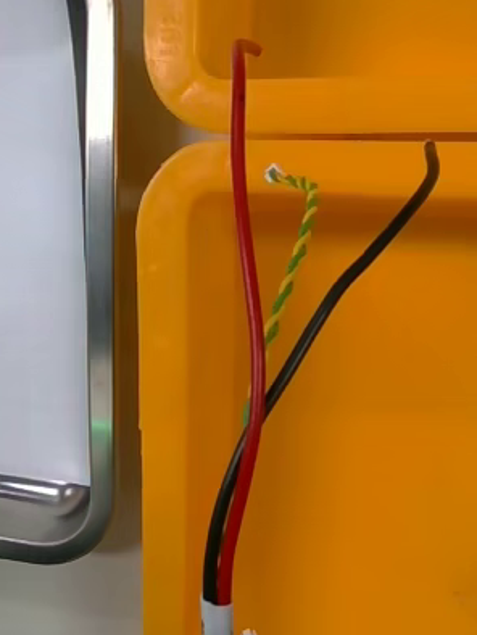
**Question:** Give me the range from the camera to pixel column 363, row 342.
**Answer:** 261 millimetres.

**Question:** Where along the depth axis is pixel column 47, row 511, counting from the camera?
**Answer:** 285 millimetres.

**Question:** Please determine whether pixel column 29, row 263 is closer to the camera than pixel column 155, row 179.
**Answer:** No.

